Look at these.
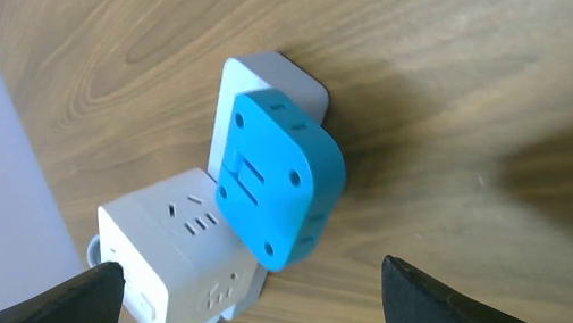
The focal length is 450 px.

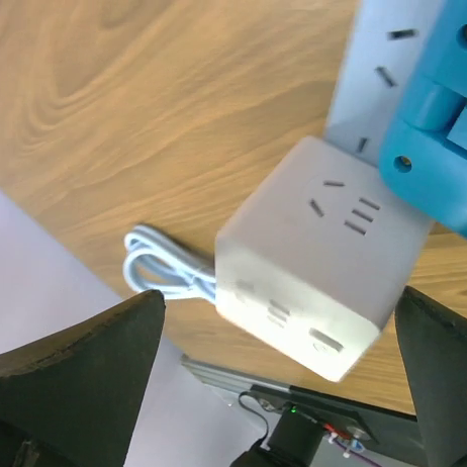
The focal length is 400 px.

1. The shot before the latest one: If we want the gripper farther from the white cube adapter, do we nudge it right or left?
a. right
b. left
a
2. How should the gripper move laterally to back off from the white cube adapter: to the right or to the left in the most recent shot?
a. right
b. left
b
